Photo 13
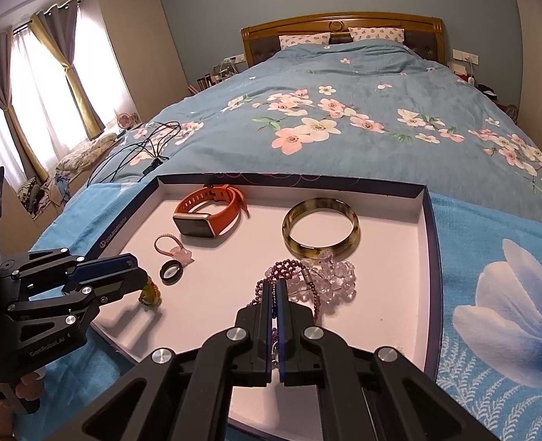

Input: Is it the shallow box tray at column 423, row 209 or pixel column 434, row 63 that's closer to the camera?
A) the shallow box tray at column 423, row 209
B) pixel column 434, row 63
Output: A
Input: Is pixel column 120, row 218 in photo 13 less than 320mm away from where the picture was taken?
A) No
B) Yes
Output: B
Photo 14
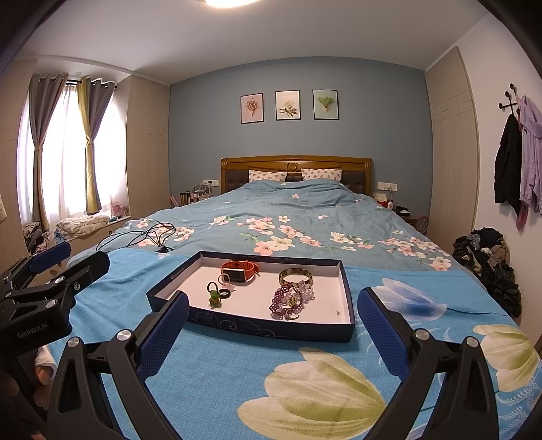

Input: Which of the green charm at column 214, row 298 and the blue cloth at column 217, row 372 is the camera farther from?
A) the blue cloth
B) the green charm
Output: B
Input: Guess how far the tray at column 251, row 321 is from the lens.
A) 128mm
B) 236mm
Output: B
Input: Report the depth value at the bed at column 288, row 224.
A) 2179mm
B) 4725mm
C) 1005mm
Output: C
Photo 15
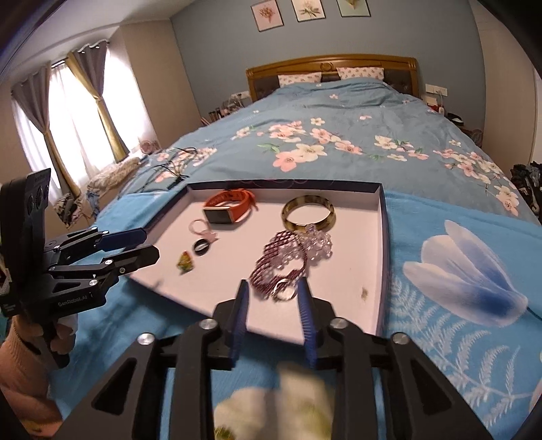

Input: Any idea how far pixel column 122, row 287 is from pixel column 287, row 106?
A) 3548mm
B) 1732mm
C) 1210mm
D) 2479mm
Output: C
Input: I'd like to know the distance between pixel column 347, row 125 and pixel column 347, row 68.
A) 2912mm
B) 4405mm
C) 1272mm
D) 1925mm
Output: C
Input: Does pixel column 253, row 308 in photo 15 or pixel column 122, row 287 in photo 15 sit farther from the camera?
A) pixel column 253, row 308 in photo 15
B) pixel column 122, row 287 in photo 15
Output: B
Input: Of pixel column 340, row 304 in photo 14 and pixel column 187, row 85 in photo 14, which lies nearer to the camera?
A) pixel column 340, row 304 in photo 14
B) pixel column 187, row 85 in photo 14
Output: A
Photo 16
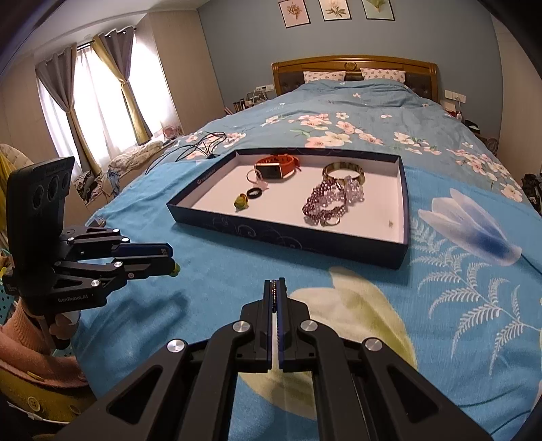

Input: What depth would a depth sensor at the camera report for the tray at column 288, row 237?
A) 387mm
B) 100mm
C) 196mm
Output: C
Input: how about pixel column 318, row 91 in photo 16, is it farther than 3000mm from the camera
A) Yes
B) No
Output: B
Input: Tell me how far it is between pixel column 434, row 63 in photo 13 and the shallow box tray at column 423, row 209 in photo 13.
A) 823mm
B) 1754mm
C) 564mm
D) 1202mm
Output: B
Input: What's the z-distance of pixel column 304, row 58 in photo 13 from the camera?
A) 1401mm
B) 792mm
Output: A
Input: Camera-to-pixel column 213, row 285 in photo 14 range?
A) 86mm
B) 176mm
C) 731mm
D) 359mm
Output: D
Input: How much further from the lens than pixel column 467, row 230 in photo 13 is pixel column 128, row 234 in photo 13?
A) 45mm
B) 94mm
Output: B
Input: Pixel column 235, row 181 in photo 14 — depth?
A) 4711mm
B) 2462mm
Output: B
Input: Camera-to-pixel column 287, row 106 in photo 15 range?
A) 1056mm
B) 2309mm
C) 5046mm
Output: A
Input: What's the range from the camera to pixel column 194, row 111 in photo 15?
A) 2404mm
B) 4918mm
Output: A
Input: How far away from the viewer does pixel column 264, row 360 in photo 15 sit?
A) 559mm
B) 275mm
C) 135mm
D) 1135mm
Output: C
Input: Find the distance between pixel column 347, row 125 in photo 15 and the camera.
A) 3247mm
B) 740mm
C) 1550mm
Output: B
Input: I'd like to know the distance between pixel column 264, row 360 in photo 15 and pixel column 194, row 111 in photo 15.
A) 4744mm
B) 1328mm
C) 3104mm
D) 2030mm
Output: C
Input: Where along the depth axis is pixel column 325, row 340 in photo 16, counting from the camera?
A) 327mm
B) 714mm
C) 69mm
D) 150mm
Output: C
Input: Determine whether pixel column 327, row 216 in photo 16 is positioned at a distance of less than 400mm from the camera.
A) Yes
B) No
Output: A
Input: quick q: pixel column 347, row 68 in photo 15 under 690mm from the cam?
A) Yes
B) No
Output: B
